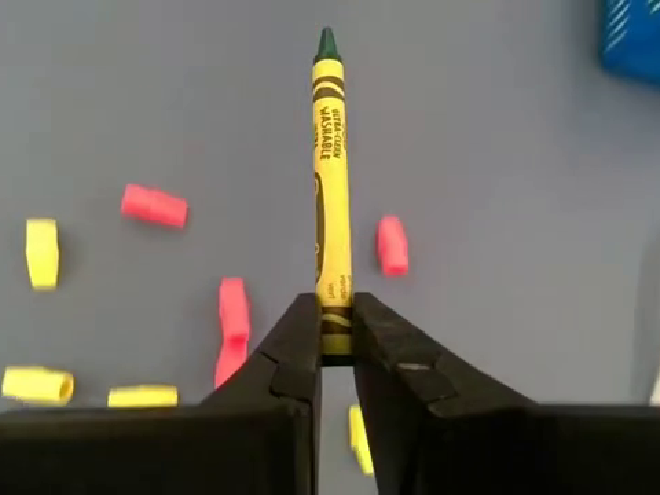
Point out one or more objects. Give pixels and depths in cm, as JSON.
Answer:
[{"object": "yellow crayon", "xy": [329, 193], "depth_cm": 11.0}]

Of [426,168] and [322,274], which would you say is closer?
[322,274]

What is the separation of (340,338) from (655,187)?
9.19 inches

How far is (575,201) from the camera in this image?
0.771 ft

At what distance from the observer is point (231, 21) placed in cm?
20.2

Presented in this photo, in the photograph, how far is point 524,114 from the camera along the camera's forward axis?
0.236 metres

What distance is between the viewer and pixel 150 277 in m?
0.173

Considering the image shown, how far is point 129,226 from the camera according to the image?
17.4cm

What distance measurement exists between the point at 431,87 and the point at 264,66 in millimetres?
82

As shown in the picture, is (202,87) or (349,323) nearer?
(349,323)

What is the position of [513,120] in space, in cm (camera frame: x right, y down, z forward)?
(9.2, -6.4, 23.4)

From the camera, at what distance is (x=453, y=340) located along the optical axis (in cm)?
20.3

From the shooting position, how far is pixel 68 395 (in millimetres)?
155

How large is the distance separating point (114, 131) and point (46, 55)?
4.3cm

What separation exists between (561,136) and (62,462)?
26.0 centimetres

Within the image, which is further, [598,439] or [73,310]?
[73,310]

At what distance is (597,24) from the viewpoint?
0.261 meters

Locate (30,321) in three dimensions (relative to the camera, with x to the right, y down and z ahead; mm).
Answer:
(-112, 27, 158)
